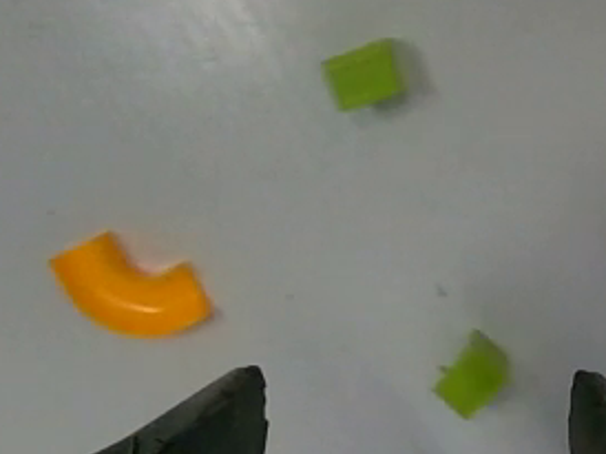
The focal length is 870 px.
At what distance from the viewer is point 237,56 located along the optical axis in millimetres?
229

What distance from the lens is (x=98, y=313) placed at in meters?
0.247

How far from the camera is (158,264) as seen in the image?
24.8 centimetres

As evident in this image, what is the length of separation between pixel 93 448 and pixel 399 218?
11.7 cm

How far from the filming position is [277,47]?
226mm

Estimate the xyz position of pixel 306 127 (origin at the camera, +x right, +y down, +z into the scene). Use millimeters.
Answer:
(1, -25, 229)

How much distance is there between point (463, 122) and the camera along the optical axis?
0.218 m

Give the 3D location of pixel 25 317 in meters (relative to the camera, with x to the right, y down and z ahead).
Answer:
(-0.078, 0.026, 0.262)

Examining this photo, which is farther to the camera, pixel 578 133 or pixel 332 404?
pixel 332 404

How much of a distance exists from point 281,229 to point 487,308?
0.059 meters

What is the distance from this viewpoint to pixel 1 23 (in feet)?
0.796

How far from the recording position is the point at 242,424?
13.4 cm

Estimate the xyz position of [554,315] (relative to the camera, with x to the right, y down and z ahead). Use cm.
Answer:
(6.7, 2.3, 22.4)

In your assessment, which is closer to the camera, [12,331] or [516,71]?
[516,71]

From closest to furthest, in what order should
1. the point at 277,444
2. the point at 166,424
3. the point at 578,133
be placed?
the point at 166,424
the point at 578,133
the point at 277,444

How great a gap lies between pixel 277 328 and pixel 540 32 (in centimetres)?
10.6

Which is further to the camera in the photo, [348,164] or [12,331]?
[12,331]

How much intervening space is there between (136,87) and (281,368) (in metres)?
0.085

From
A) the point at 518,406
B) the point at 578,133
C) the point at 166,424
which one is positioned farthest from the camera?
the point at 518,406

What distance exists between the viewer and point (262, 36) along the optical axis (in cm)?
22.6

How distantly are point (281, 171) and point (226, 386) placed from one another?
10.6 cm

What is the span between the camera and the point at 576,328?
0.733 ft

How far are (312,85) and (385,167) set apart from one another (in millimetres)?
28
